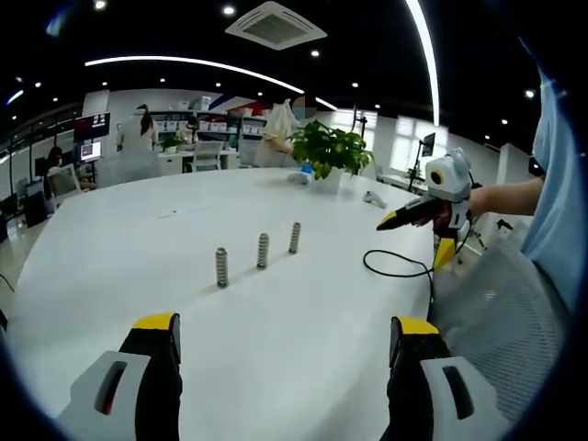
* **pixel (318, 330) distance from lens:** 8 inches
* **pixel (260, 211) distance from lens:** 21 inches
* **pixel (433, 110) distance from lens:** 119 inches
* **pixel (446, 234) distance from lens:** 8 inches
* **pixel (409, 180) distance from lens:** 124 inches
